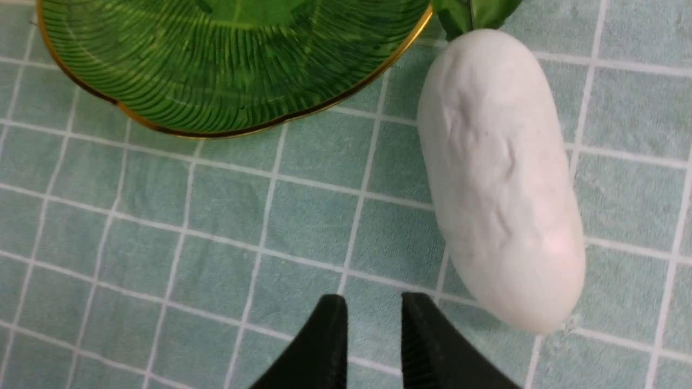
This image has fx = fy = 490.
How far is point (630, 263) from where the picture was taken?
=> Approx. 219 millimeters
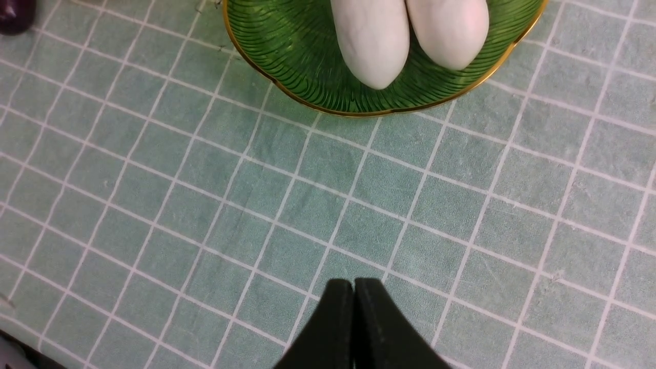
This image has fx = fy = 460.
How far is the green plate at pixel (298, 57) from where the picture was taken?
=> Approx. 384 millimeters
